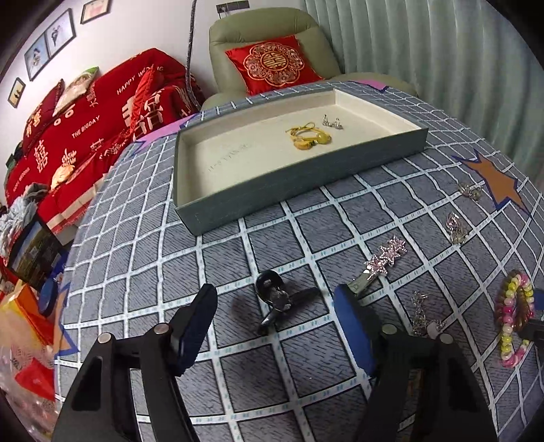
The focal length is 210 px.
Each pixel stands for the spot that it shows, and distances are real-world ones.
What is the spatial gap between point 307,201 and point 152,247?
0.149 m

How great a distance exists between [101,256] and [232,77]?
44.87 inches

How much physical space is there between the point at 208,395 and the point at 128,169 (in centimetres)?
39.3

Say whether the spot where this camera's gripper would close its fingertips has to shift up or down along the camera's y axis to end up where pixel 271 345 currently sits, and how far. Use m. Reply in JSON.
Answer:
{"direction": "down", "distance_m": 0.031}

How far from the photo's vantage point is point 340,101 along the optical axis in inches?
12.44

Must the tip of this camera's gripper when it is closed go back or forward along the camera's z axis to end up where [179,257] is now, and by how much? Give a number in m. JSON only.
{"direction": "forward", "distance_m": 0.030}

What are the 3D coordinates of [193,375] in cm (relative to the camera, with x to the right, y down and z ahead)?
(-5.1, 9.0, 10.2)

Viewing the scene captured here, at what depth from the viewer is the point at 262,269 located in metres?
0.144

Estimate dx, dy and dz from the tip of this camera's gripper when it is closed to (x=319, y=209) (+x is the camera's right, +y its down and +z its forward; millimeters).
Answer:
(37, -53, 38)

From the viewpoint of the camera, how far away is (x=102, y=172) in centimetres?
75.3

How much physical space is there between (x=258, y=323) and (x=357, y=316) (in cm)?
6.4

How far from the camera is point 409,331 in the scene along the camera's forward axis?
0.321 ft

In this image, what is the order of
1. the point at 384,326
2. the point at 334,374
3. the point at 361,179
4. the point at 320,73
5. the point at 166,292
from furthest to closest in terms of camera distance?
the point at 320,73 → the point at 361,179 → the point at 166,292 → the point at 334,374 → the point at 384,326

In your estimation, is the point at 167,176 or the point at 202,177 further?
the point at 167,176

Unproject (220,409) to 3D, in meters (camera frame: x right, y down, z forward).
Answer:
(-0.031, 0.103, 0.087)

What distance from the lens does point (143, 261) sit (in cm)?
16.7

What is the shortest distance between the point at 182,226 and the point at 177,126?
0.372 m

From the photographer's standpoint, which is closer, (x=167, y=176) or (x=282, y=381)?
(x=282, y=381)

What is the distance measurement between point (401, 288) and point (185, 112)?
37.51 inches

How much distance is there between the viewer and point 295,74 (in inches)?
33.09

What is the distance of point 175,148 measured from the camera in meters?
0.233

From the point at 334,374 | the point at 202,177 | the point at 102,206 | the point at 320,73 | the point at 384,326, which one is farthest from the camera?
the point at 320,73

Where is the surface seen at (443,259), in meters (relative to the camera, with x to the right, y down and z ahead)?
(0.128, 0.021, 0.120)

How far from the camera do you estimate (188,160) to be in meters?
0.259

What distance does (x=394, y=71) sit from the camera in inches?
29.05

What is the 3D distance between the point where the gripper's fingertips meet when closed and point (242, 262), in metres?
0.032

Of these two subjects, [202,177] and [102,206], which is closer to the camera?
[202,177]
